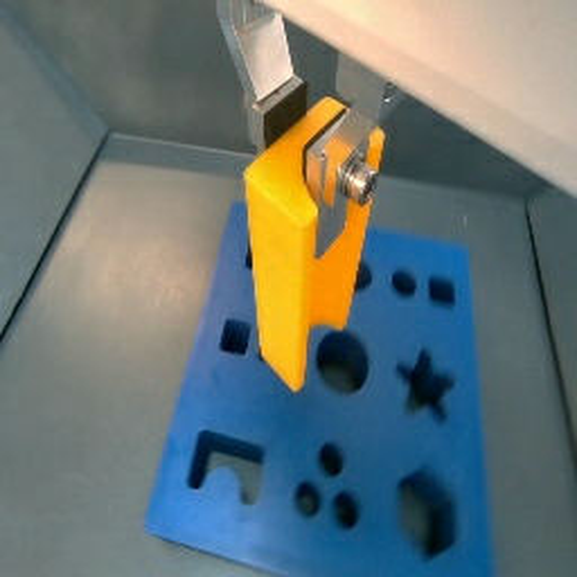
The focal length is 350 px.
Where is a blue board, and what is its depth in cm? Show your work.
Position in the image: (375, 465)
Opposite edges: (184, 375), (481, 431)
Size in the image = sqrt((481 - 184)^2 + (431 - 375)^2) = 302 px
True size ≈ 22.7 cm
Distance = focal length * true size / size in the image = 350 * 22.7 / 302 = 26.3 cm
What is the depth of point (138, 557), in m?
0.27
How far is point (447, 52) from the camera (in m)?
0.06
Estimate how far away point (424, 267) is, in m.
0.32
